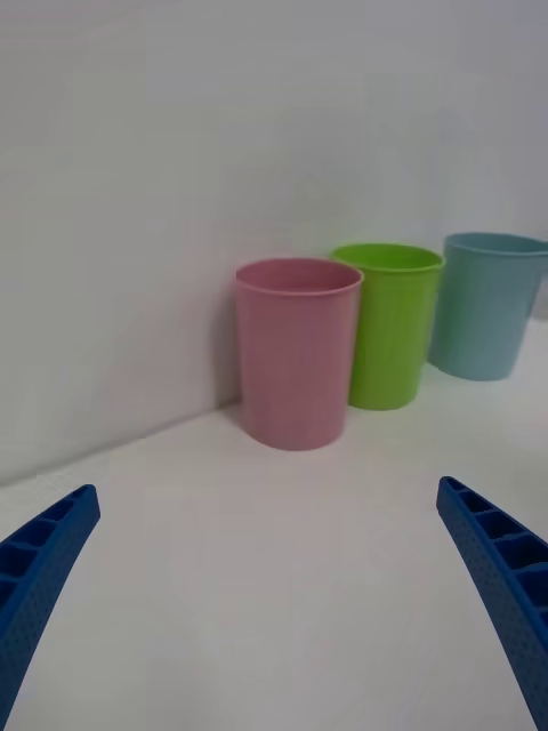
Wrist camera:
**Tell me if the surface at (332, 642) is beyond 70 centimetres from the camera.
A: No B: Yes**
A

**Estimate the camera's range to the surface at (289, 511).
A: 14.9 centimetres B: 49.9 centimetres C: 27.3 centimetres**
B

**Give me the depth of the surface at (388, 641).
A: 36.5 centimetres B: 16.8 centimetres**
A

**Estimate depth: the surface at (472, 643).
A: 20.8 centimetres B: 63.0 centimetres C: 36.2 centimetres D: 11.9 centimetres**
C

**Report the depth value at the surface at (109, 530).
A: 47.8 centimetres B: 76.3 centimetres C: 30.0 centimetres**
A

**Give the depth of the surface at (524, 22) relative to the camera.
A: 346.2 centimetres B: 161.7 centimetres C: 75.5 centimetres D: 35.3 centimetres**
C

